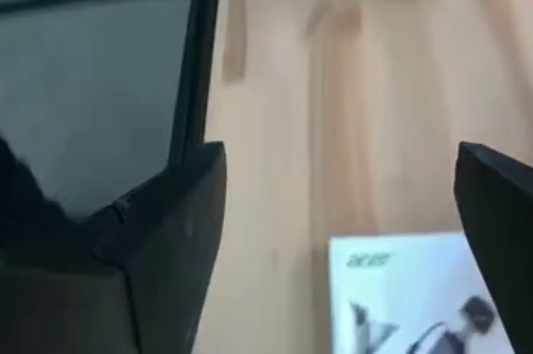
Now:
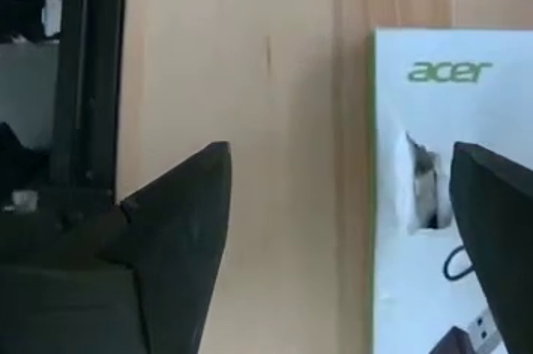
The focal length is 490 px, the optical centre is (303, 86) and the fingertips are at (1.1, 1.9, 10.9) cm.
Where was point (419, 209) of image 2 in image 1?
[359, 345]
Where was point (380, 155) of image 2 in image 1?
[334, 311]
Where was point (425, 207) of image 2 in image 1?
[362, 344]
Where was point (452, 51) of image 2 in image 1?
[370, 249]
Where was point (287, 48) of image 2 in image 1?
[286, 254]
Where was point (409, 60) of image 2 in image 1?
[347, 255]
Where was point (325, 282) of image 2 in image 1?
out of view
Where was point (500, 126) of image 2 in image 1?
[398, 291]
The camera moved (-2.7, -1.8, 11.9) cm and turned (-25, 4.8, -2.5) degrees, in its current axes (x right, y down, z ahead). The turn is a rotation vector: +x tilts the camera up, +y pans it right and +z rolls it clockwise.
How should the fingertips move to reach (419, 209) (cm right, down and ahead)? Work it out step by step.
Same point in image 1: (359, 345)
Lens distortion: small
With the camera's turn undone = (359, 345) rotated by (25, -4.8, 2.5) degrees = (307, 111)
Parallax in x = 307 - 419 = -112 px
Pixels from centre = 307 - 303 = 4 px
Depth = (focal length · move right - pixels from centre · move ahead) / parallax = (490 · (-2.7) - 4 · 11.9) / (-112) = (-1323 - 47.6) / (-112) = -1370.6 / (-112) = 12.2 cm
Right of the camera = (x - centre x) · depth / focal length = (419 - 303) · 12.2 / 490 = 2.9 cm
Down from the camera = (y - centre y) · depth / focal length = (209 - 86) · 12.2 / 490 = 3.1 cm
Offset = (right, down, depth) - fingertips = (2.9, 3.1, 12.2) - (1.1, 1.9, 10.9) = (1.8, 1.2, 1.3) cm
Would the fingertips close on that exact spot? maybe
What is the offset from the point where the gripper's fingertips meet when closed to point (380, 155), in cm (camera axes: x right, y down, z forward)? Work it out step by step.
Same point in image 1: (334, 311)
Lens distortion: small
With the camera's turn undone = (334, 311) rotated by (25, -4.8, 2.5) degrees = (287, 83)
Parallax in x = 287 - 380 = -93 px
Pixels from centre = 287 - 303 = -16 px
Depth = (focal length · move right - pixels from centre · move ahead) / parallax = (490 · (-2.7) - (-16) · 11.9) / (-93) = (-1323 - (-190.4)) / (-93) = -1132.6 / (-93) = 12.2 cm
Right of the camera = (x - centre x) · depth / focal length = (380 - 303) · 12.2 / 490 = 1.9 cm
Down from the camera = (y - centre y) · depth / focal length = (155 - 86) · 12.2 / 490 = 1.7 cm
Offset = (right, down, depth) - fingertips = (1.9, 1.7, 12.2) - (1.1, 1.9, 10.9) = (0.8, -0.2, 1.3) cm
Would the fingertips close on that exact spot? maybe
